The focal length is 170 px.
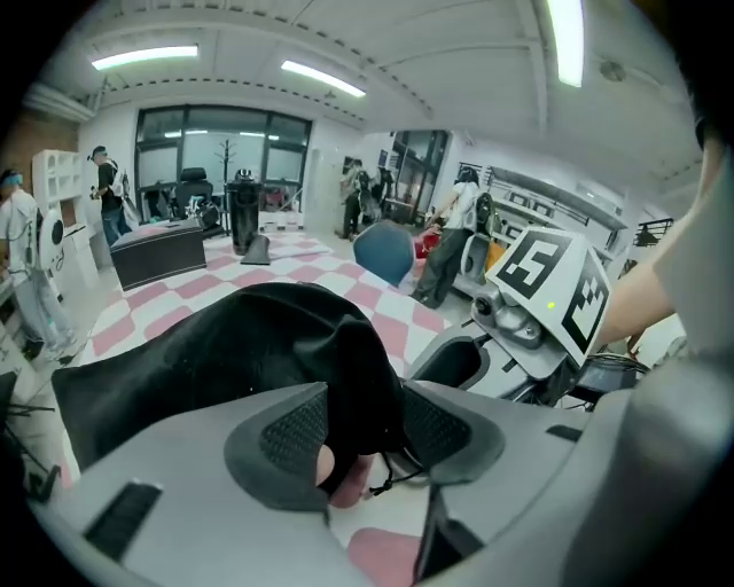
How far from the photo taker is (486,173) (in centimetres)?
188.7

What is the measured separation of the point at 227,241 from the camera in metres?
0.458

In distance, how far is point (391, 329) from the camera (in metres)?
0.275

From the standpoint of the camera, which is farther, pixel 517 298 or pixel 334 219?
pixel 334 219

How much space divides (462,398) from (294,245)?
22.36 inches

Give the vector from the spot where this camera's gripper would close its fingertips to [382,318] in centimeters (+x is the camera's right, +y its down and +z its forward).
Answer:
(2.3, -1.4, 18.8)

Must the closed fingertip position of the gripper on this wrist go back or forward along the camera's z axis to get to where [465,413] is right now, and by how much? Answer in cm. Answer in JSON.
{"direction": "back", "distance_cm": 6.0}

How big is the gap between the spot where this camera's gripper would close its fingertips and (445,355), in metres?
0.092

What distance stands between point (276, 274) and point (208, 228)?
7.319 ft

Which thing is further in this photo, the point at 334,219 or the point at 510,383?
the point at 334,219

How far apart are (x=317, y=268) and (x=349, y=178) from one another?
12.510 ft

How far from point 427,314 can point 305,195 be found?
4053 millimetres

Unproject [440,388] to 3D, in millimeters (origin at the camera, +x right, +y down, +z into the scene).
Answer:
(37, 45, 75)

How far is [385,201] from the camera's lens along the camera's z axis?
3.999m

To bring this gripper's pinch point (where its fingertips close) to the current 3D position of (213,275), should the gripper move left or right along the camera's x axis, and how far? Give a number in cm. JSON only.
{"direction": "left", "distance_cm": 32.3}

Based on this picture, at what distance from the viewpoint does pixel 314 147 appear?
2834mm

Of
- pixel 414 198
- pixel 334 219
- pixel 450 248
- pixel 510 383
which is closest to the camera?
pixel 510 383

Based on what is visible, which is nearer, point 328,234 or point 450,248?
point 450,248

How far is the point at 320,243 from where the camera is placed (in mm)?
583

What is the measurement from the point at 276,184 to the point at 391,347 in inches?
162.28

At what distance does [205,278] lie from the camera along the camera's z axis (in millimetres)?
282

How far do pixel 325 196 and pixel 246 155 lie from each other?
1.824m

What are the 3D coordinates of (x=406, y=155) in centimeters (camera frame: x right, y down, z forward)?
(108.7, -363.6, 369.1)

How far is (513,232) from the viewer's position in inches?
68.95

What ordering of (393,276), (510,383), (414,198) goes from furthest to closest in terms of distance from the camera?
(414,198) > (393,276) > (510,383)

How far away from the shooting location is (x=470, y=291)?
2.351 meters

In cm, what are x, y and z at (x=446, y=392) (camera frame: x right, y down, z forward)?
(3.7, 4.4, 6.9)
